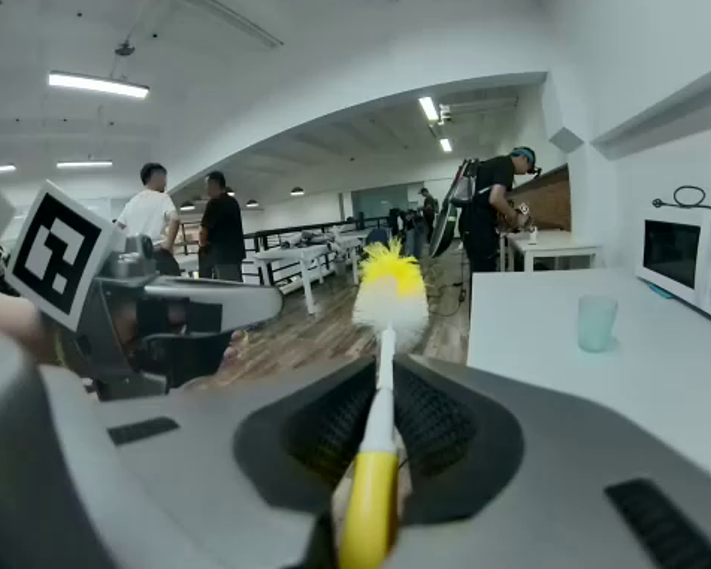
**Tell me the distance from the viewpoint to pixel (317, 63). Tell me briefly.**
Roughly 1.70 metres from the viewpoint.

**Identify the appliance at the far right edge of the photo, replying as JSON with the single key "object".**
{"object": "microwave"}

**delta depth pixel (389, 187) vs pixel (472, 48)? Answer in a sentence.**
Pixel (389, 187) is 3.31 metres farther back.

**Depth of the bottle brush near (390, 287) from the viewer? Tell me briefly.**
Roughly 0.18 metres from the viewpoint.

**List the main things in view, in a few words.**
Brush, gripper, cup, microwave, tables, people, ceiling lights, black-and-white marker

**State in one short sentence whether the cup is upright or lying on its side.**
The cup is standing upright.

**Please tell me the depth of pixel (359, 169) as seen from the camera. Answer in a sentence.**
That's 4.39 metres.

